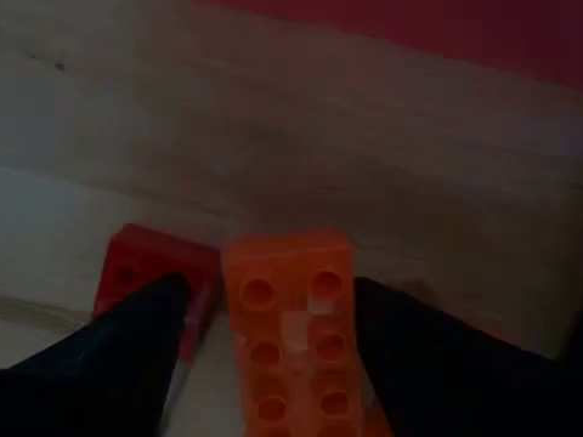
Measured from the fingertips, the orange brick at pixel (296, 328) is 16 mm away.
